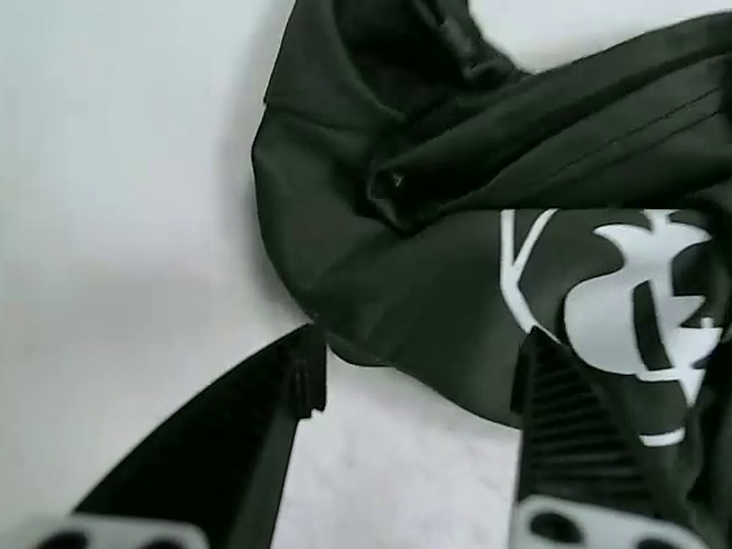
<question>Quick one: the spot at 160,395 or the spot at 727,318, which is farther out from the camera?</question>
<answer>The spot at 160,395</answer>
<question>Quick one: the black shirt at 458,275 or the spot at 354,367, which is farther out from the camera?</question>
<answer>The spot at 354,367</answer>
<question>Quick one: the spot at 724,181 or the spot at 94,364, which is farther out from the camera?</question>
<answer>The spot at 94,364</answer>
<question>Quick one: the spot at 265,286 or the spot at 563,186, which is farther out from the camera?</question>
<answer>The spot at 265,286</answer>
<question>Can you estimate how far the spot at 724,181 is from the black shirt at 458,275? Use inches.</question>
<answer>3.4 inches</answer>
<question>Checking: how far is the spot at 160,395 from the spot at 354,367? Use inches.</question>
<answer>3.2 inches</answer>
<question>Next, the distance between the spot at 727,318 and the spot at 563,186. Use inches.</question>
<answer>2.5 inches</answer>
